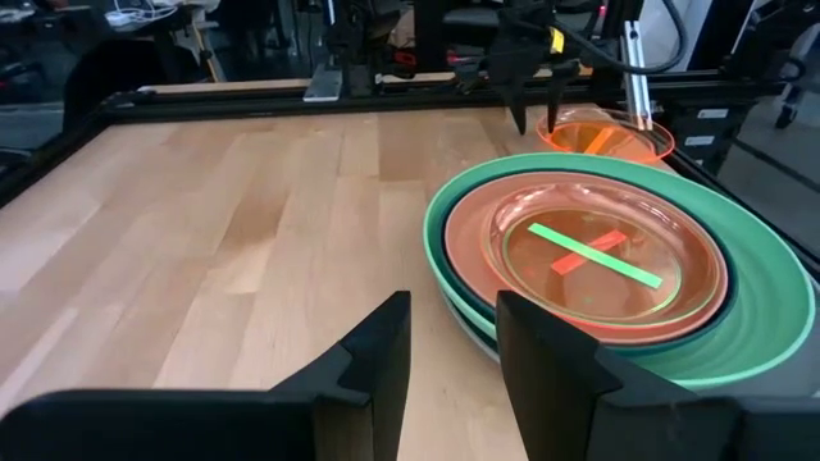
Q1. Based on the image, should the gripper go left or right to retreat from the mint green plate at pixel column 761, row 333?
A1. left

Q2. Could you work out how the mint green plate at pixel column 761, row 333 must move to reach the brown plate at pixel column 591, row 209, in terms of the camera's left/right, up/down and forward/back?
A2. 69 mm left, 82 mm up, 87 mm forward

